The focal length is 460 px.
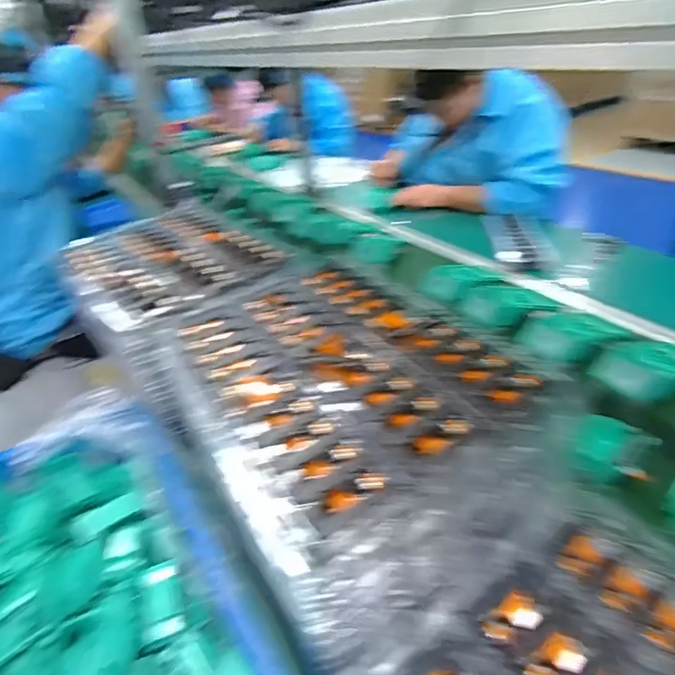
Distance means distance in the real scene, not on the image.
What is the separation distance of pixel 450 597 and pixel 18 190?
1.473 meters

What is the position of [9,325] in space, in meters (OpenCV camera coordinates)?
(-0.974, -0.035, 1.352)

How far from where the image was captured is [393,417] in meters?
0.378

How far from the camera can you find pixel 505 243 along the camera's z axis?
1.121 meters

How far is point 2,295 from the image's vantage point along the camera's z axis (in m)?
1.365

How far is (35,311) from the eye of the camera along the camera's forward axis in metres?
1.364

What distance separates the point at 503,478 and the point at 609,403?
14.97 inches

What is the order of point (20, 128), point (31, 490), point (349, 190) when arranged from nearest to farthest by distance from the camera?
point (31, 490) → point (20, 128) → point (349, 190)

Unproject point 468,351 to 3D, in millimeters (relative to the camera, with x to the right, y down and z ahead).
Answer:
(125, 14, 433)

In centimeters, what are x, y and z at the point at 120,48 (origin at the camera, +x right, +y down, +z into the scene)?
(-60.0, -79.7, 125.7)

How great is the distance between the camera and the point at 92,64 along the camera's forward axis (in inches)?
48.71

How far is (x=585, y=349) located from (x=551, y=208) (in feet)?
2.377

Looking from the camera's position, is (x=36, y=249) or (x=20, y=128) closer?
(x=20, y=128)

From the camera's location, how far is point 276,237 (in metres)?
1.181

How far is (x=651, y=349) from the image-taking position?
28.34 inches

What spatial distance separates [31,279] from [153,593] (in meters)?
1.227

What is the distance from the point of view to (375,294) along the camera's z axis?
0.546 metres

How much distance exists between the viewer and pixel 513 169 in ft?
4.257

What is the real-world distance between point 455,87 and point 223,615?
4.380 feet

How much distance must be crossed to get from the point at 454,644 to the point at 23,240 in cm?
150.6

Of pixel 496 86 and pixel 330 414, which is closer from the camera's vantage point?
pixel 330 414

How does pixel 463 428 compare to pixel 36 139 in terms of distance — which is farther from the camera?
pixel 36 139

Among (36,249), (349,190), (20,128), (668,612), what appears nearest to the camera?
(668,612)
